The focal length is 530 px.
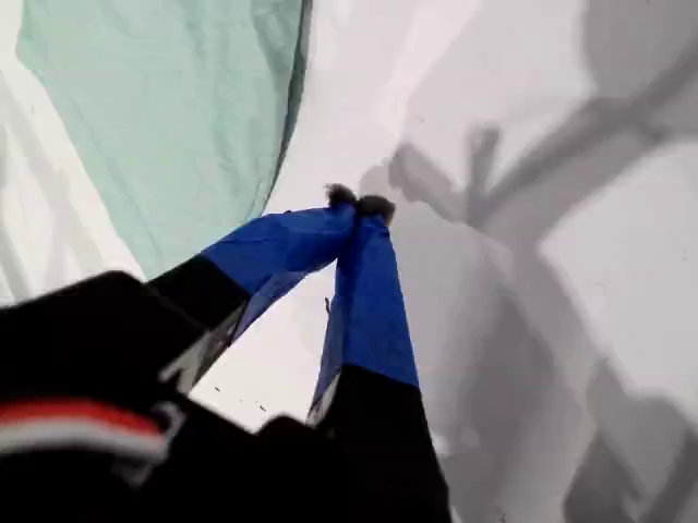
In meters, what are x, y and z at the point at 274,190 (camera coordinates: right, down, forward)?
(-0.029, -0.029, 0.217)

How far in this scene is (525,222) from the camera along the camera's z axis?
0.477 ft

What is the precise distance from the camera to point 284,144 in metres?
0.20

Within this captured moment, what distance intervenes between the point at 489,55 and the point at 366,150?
2.06 inches

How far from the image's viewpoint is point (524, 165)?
142mm

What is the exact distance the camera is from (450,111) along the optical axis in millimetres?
152

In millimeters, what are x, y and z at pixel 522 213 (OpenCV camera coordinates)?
(48, -13, 145)

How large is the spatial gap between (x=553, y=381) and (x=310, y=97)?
0.12 m

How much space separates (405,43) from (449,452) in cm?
13.2

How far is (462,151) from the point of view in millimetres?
154

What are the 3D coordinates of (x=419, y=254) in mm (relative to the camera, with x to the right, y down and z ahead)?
(24, -2, 173)

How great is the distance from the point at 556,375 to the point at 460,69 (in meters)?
0.09

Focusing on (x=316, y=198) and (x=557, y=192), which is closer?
(x=557, y=192)

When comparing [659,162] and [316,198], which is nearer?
[659,162]

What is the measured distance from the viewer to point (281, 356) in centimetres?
23.8

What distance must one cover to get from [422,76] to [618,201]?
0.212 ft

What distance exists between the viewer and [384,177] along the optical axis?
6.95 inches

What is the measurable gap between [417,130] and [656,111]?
6.5 centimetres

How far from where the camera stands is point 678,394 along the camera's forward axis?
12.8 cm

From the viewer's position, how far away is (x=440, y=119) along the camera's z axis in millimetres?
156
